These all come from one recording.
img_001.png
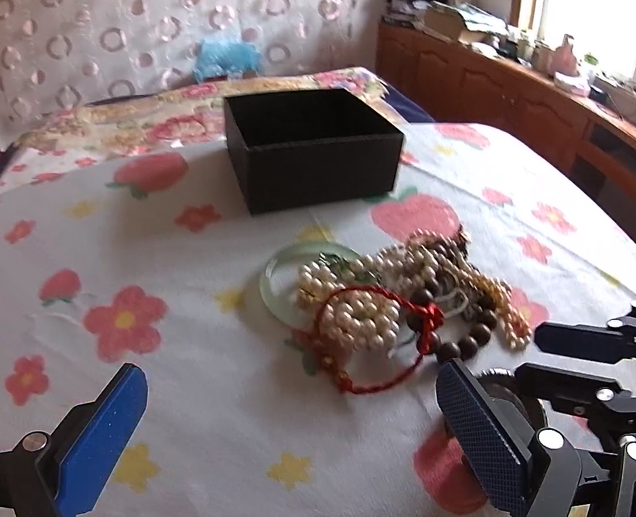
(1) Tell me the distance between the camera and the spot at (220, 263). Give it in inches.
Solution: About 9.1 inches from the camera.
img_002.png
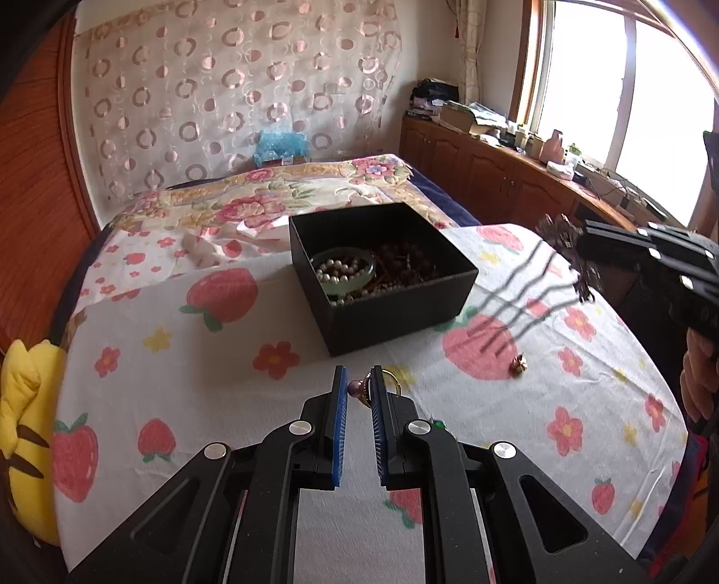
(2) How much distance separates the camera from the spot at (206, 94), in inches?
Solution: 46.2 inches or so.
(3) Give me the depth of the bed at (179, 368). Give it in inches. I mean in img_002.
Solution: Around 7.3 inches.
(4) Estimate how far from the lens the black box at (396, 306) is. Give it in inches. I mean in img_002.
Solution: Somewhere near 7.6 inches.
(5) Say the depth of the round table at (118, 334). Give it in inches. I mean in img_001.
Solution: Around 7.2 inches.
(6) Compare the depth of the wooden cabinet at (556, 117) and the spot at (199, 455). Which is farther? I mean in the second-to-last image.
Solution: I think the wooden cabinet at (556, 117).
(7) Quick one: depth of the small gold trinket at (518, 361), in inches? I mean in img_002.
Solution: Looks like 8.2 inches.
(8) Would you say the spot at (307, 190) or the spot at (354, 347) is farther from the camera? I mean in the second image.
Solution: The spot at (307, 190) is further.
